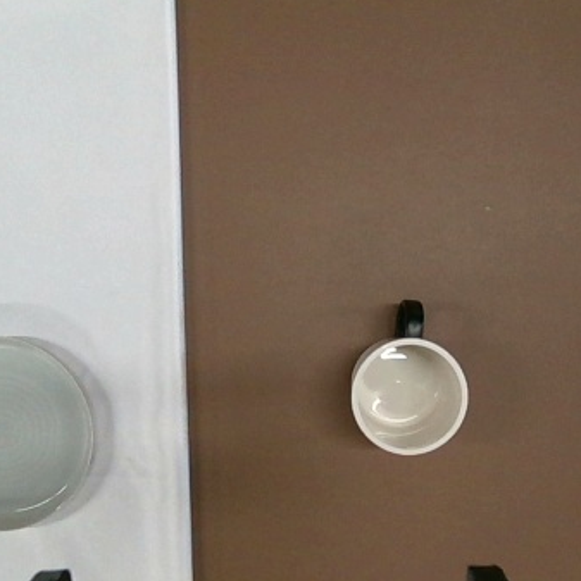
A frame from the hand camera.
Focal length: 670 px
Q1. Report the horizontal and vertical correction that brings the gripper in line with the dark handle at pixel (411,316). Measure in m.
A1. right 0.100, then up 0.028

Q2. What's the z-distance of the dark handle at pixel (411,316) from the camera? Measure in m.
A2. 0.589

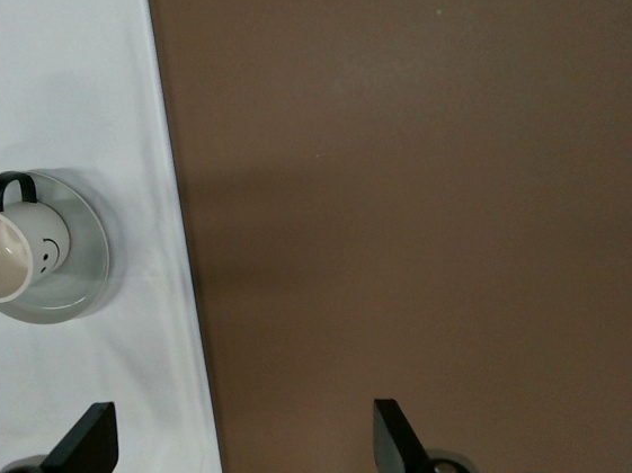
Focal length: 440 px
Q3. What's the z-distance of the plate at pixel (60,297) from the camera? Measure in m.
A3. 0.527

